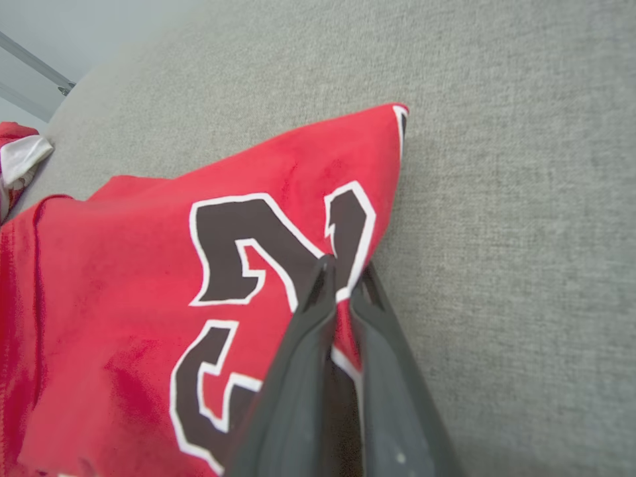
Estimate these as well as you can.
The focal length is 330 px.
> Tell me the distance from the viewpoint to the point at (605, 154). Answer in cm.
9 centimeters.
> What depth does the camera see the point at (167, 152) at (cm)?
23 centimeters.
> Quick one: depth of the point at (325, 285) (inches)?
3 inches.
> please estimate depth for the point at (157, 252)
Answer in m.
0.14 meters.
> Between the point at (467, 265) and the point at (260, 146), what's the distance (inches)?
4 inches.
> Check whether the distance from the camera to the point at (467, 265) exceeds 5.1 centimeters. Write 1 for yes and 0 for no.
1
